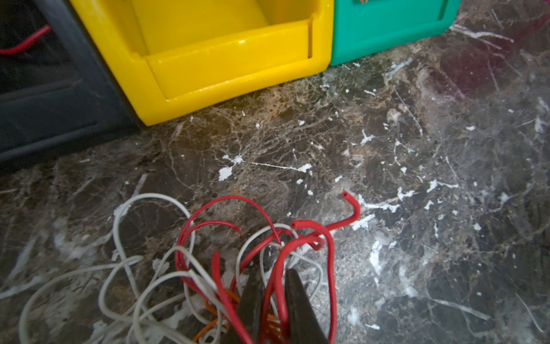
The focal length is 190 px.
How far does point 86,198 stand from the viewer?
0.374ft

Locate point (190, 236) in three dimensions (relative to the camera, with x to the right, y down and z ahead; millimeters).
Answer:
(-50, 37, 117)

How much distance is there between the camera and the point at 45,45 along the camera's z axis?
0.429 ft

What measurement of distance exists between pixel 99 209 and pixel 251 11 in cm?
17.8

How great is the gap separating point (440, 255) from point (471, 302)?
0.033m

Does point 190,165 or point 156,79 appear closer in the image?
point 156,79

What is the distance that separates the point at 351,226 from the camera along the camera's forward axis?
0.437 feet

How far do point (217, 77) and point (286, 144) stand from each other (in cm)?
6.2

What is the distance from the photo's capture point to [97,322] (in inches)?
3.95

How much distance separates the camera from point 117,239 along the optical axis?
0.364ft

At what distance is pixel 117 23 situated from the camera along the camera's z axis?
0.273 ft

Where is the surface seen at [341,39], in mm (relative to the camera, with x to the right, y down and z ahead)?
(43, -78, 121)

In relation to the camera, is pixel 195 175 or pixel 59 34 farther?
pixel 195 175

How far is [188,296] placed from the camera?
0.357ft

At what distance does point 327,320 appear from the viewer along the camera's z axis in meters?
0.117

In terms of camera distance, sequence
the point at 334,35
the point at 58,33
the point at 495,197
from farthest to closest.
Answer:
the point at 495,197, the point at 334,35, the point at 58,33

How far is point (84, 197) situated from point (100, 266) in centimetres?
4.0
